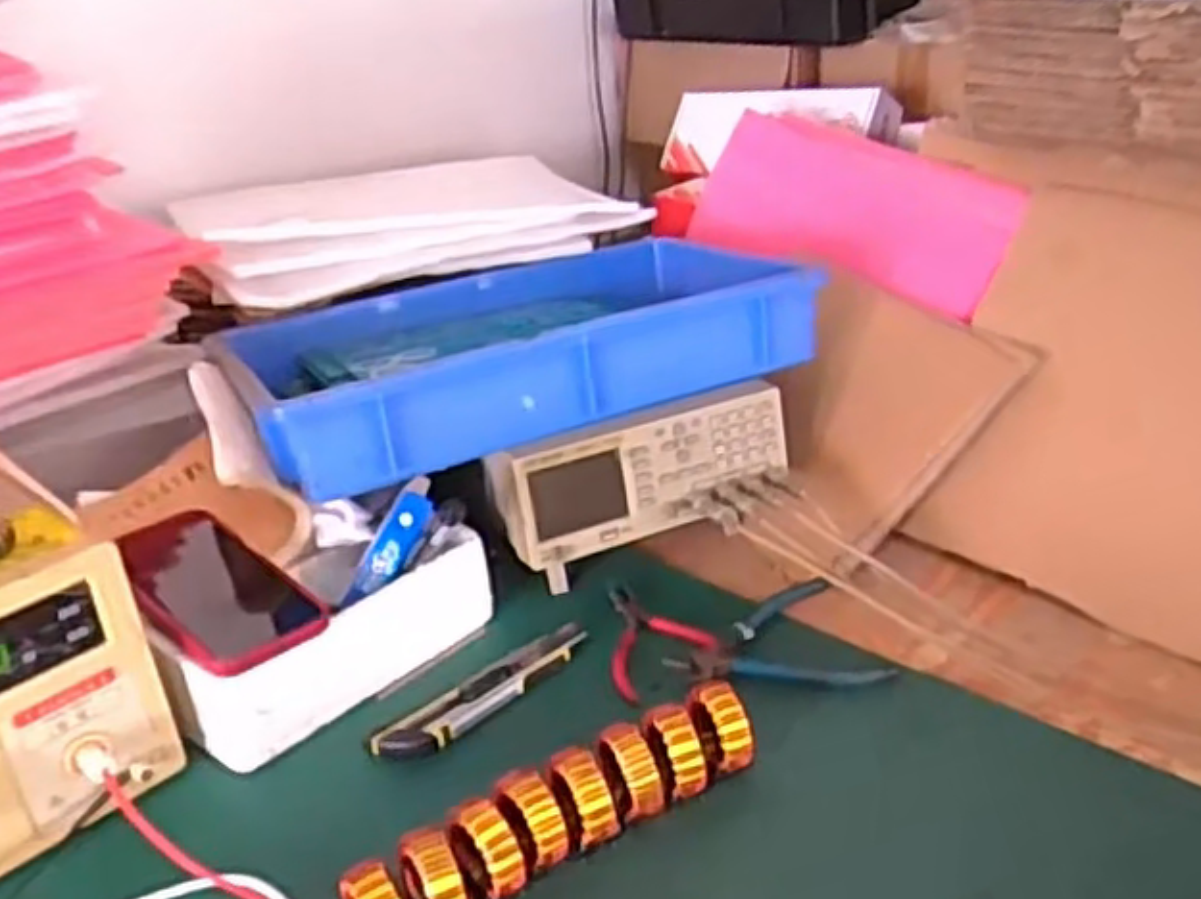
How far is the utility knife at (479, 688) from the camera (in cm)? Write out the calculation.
Edge pixels: (373, 755), (586, 632)
Real span across the line of sight ≈ 16.3 cm
Apparent span = √((586 − 373)² + (755 − 632)²) = 246 px
Focal length ≈ 1160 px
Distance = focal length × real span ÷ apparent span = 1160 × 16.3 ÷ 246 = 76.9 cm
